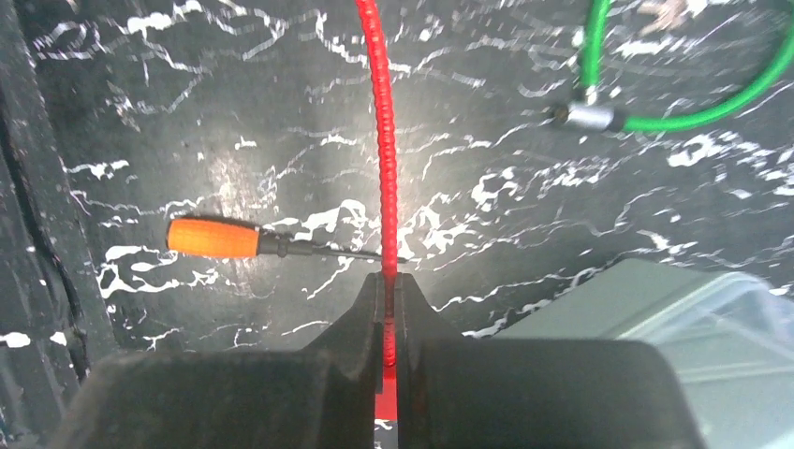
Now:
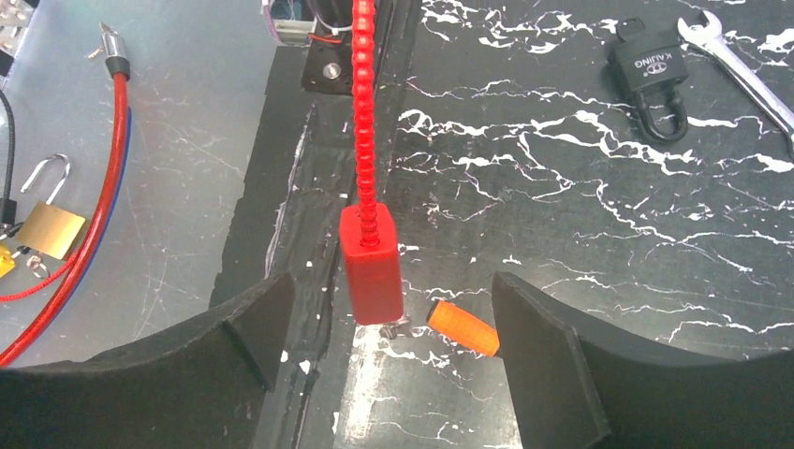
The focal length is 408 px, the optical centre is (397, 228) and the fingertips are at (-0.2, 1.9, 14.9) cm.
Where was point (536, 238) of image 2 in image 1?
[263, 109]
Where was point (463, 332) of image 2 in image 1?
[212, 247]
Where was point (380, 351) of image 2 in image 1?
[137, 291]
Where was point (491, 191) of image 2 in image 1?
[188, 61]
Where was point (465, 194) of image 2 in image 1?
[157, 74]
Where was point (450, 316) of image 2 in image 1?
[189, 235]
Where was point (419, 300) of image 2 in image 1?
[156, 223]
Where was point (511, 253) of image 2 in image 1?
[241, 135]
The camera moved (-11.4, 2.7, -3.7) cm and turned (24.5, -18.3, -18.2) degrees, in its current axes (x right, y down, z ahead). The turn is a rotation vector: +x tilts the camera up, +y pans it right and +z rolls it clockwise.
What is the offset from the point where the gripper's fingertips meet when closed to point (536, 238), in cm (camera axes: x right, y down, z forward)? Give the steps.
Match in image 1: (263, 109)
Lens distortion: small
Without the rotation = (263, 109) rotated by (-24.5, 18.3, 18.2) degrees = (413, 274)
Shift in x = 413 - 536 = -123 px
Pixels from centre = 413 - 397 = 16 px
Depth = (focal length * move right - pixels from centre * move ahead) / shift = (408 * (-11.4) - 16 * (-3.7)) / (-123) = (-4651.2 - (-59.2)) / (-123) = -4592 / (-123) = 37.3 cm
Right of the camera = (x - centre x) * depth / focal length = (536 - 397) * 37.3 / 408 = 12.7 cm
Down from the camera = (y - centre y) * depth / focal length = (238 - 228) * 37.3 / 408 = 0.9 cm
Offset = (right, down, depth) - fingertips = (12.7, 0.9, 37.3) - (-0.2, 1.9, 14.9) = (12.9, -1.0, 22.4) cm
Between the fingers? no
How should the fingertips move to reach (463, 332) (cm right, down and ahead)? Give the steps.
Match in image 1: (212, 247)
Lens distortion: small
Without the rotation = (212, 247) rotated by (-24.5, 18.3, 18.2) degrees = (319, 383)
Shift in x = 319 - 463 = -144 px
Pixels from centre = 319 - 397 = -78 px
Depth = (focal length * move right - pixels from centre * move ahead) / shift = (408 * (-11.4) - (-78) * (-3.7)) / (-144) = (-4651.2 - 288.6) / (-144) = -4939.8 / (-144) = 34.3 cm
Right of the camera = (x - centre x) * depth / focal length = (463 - 397) * 34.3 / 408 = 5.5 cm
Down from the camera = (y - centre y) * depth / focal length = (332 - 228) * 34.3 / 408 = 8.7 cm
Offset = (right, down, depth) - fingertips = (5.5, 8.7, 34.3) - (-0.2, 1.9, 14.9) = (5.7, 6.8, 19.4) cm
Between the fingers? no
